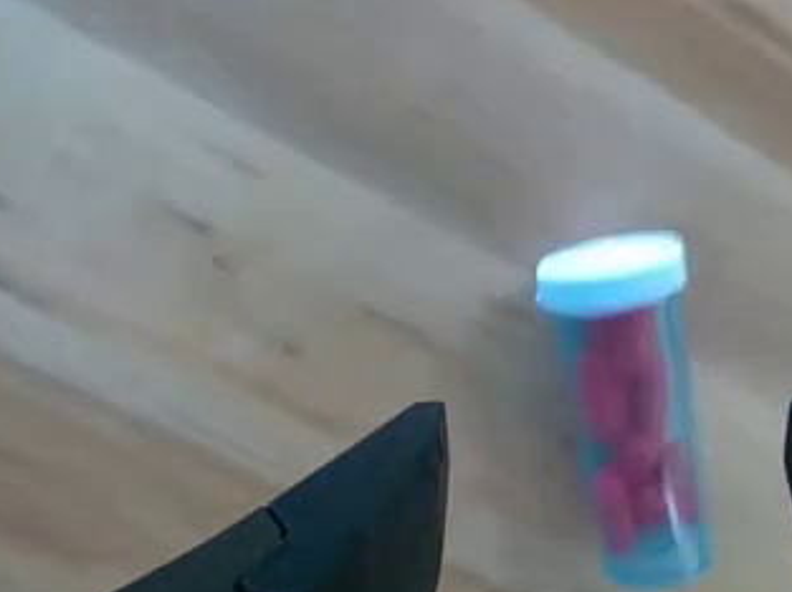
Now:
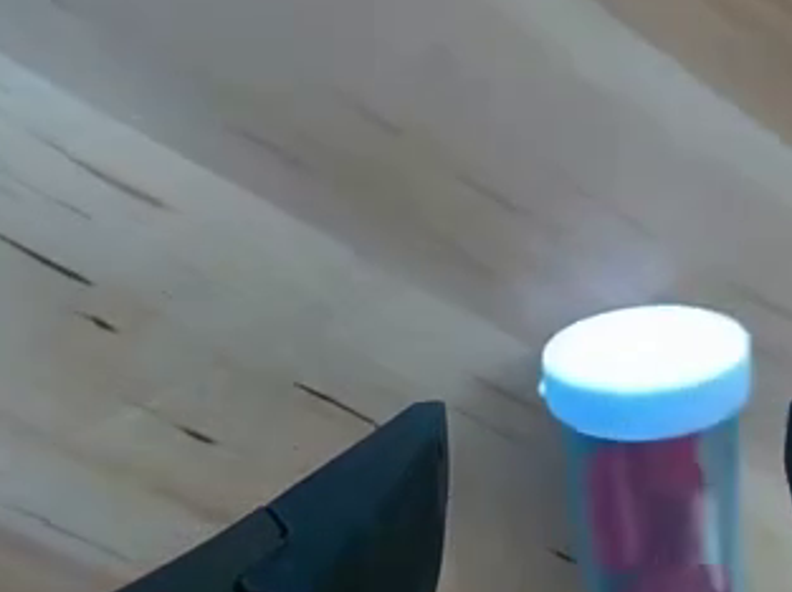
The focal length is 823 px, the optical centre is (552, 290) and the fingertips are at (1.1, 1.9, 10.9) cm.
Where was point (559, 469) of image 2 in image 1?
[554, 368]
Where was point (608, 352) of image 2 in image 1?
[582, 260]
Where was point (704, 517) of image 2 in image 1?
[666, 389]
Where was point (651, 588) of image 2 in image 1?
[631, 448]
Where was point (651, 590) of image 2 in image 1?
[631, 450]
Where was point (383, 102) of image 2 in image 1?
[410, 95]
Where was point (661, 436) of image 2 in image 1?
[624, 308]
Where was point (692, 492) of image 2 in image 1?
[654, 368]
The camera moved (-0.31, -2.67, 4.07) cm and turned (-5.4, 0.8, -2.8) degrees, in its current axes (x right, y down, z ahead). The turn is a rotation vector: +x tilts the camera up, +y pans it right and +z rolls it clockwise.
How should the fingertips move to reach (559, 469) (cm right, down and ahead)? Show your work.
Match in image 1: (554, 368)
Lens distortion: small
Corrected for the turn = (554, 368) rotated by (5.4, -0.8, 2.8) degrees = (541, 290)
Shift in y = 290 − 469 = -179 px
Pixels from centre = 290 − 290 = 0 px
Depth = (focal length × move down − pixels from centre × move ahead) / shift = (823 × (-2.67) − 0 × 4.07) / (-179) = (-2197.41 − 0) / (-179) = -2197.41 / (-179) = 12.3 cm
Right of the camera = (x − centre x) × depth / focal length = (559 − 552) × 12.3 / 823 = 0.1 cm
Down from the camera = (y − centre y) × depth / focal length = (469 − 290) × 12.3 / 823 = 2.7 cm
Offset = (right, down, depth) − fingertips = (0.1, 2.7, 12.3) − (1.1, 1.9, 10.9) = (-1.0, 0.8, 1.4) cm
Would the fingertips close on that exact spot? maybe
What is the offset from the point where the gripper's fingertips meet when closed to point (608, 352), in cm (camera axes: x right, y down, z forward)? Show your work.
Match in image 1: (582, 260)
Lens distortion: small
Corrected for the turn = (582, 260) rotated by (5.4, -0.8, 2.8) degrees = (574, 183)
Shift in y = 183 − 352 = -169 px
Pixels from centre = 183 − 290 = -107 px
Depth = (focal length × move down − pixels from centre × move ahead) / shift = (823 × (-2.67) − (-107) × 4.07) / (-169) = (-2197.41 − (-435.49)) / (-169) = -1761.92 / (-169) = 10.4 cm
Right of the camera = (x − centre x) × depth / focal length = (608 − 552) × 10.4 / 823 = 0.7 cm
Down from the camera = (y − centre y) × depth / focal length = (352 − 290) × 10.4 / 823 = 0.8 cm
Offset = (right, down, depth) − fingertips = (0.7, 0.8, 10.4) − (1.1, 1.9, 10.9) = (-0.4, -1.1, -0.5) cm
Would the fingertips close on that exact spot? maybe
